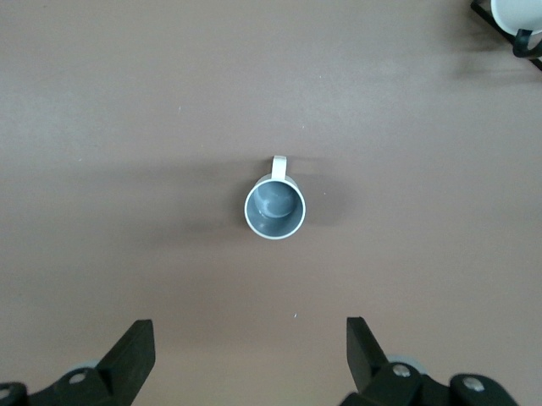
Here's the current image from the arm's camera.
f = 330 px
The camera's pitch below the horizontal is 77°.
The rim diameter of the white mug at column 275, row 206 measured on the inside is 8.2 cm.
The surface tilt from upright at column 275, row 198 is 89°.
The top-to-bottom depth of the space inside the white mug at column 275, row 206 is 7.9 cm.
